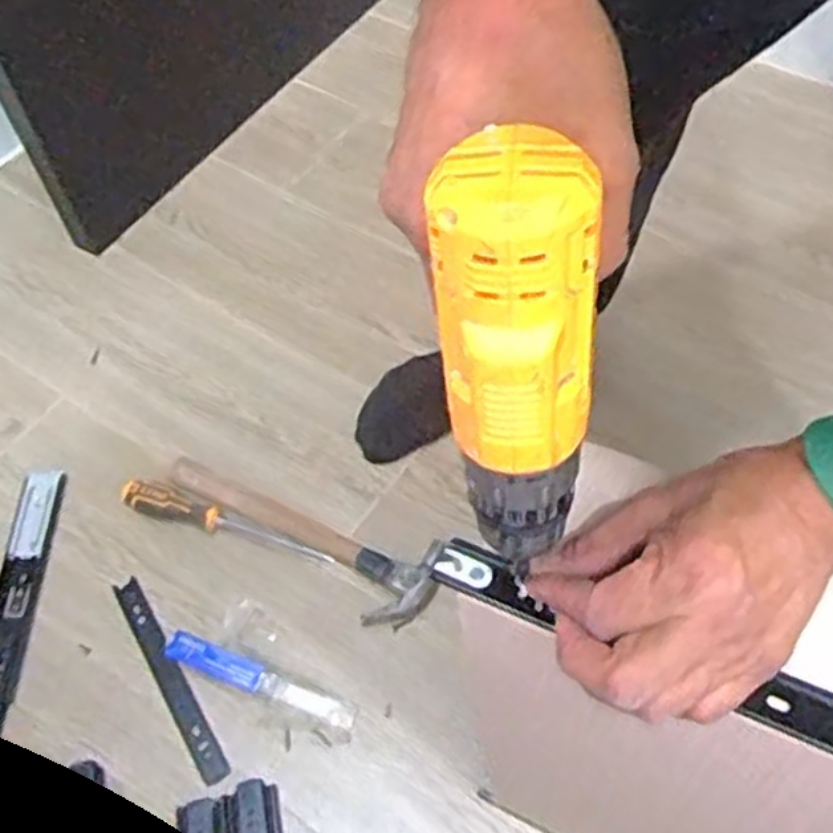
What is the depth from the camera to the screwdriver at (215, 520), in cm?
92.0
